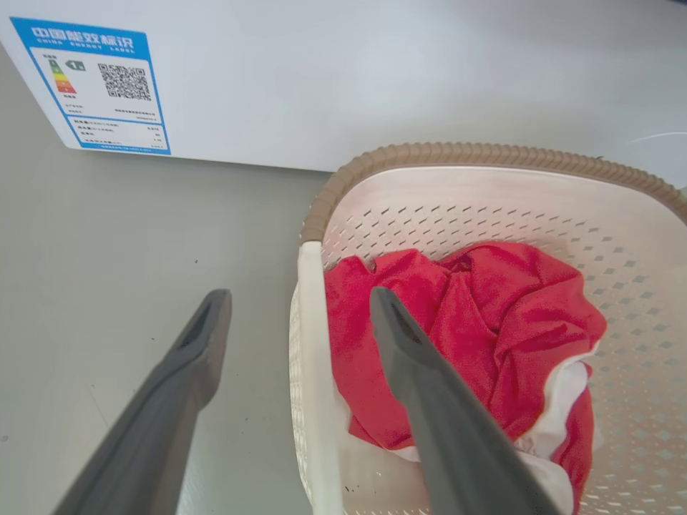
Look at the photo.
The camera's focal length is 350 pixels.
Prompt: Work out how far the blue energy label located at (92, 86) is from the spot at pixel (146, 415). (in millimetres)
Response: Approx. 231 millimetres

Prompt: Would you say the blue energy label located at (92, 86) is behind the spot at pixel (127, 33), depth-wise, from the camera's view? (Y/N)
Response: Y

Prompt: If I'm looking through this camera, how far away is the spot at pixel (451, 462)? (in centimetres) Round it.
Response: Approx. 6 centimetres

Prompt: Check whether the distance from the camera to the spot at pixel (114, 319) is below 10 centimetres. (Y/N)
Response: N

